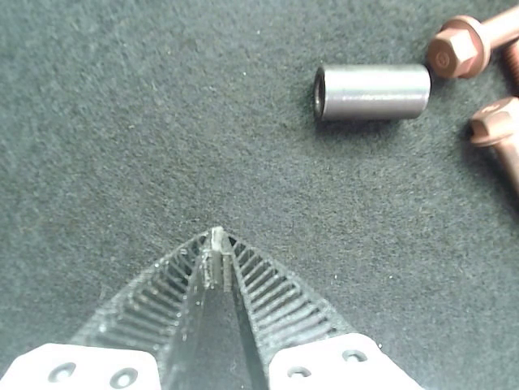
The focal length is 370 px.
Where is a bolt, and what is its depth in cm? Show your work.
Position in the image: (458, 53)
Opposite edges: (470, 17), (479, 72)
Apparent size = sqrt((479 - 470)^2 + (72 - 17)^2) = 56 px
Real size: about 1.6 cm
Depth = focal length * real size / apparent size = 370 * 1.6 / 56 = 10.6 cm
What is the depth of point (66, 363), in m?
0.071
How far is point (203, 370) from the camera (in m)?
0.123
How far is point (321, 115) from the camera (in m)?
0.114
